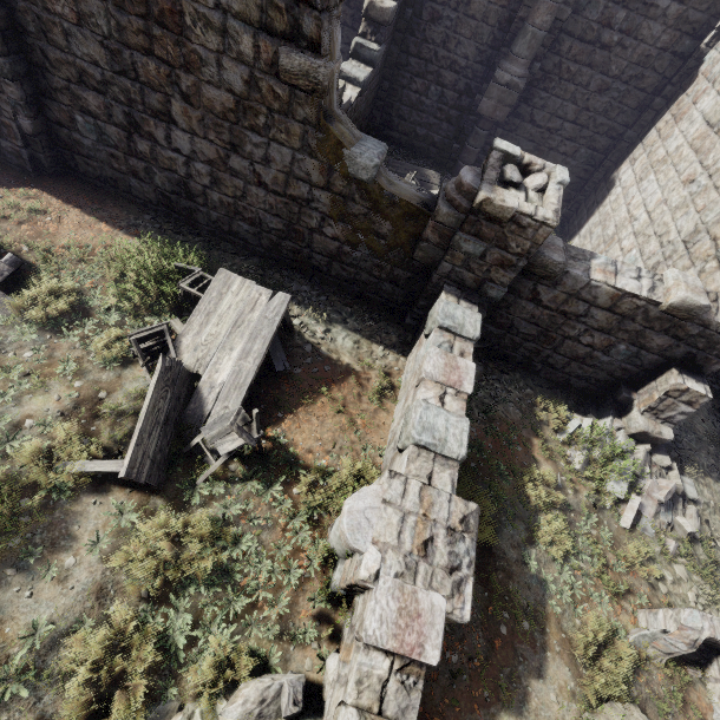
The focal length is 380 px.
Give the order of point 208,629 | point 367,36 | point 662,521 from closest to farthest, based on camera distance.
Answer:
point 208,629, point 662,521, point 367,36

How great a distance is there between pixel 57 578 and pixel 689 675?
899 centimetres

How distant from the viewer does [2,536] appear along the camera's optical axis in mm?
4395

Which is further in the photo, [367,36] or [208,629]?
[367,36]

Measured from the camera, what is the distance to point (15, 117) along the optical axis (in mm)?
7140

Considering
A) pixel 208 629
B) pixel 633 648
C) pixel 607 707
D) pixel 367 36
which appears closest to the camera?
pixel 208 629

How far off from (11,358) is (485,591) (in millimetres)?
7776

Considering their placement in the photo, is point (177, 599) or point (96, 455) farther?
point (96, 455)

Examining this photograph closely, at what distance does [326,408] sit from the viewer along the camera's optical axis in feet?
21.9

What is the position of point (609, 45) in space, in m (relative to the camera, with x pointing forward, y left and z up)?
(11.06, -7.38, 9.29)

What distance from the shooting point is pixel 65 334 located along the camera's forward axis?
605 cm

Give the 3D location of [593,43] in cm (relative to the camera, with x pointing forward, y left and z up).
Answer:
(1113, -693, 942)

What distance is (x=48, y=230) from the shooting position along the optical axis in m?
7.19

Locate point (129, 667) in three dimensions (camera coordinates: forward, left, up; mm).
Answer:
(3900, 2360, -3149)

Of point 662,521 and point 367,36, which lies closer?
point 662,521

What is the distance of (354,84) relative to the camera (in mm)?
10785

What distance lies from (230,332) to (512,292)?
17.5 feet

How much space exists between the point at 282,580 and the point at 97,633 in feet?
6.46

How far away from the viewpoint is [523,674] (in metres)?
5.09

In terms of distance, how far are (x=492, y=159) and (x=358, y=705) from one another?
7.44 metres

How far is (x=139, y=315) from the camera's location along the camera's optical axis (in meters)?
6.71

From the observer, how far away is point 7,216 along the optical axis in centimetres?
711

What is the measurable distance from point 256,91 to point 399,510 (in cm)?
653
